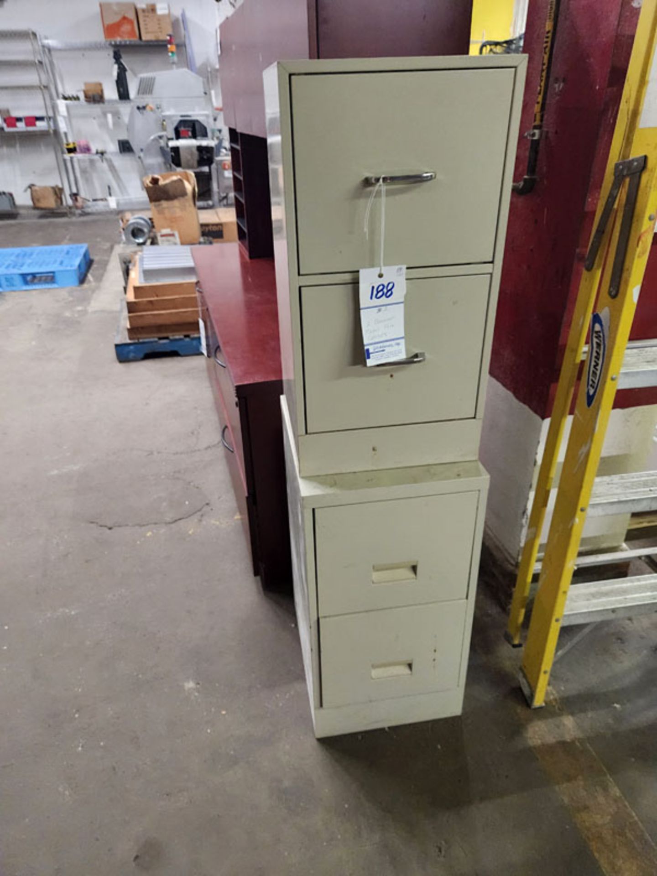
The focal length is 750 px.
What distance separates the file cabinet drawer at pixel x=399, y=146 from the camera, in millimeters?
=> 1186 millimeters
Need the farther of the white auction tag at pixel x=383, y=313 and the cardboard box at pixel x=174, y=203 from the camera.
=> the cardboard box
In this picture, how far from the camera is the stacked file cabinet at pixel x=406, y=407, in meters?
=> 1.387 meters
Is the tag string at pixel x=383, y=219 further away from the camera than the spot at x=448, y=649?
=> no
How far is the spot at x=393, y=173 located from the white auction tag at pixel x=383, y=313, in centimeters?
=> 22.3 centimeters
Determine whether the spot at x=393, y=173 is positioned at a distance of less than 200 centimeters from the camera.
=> yes
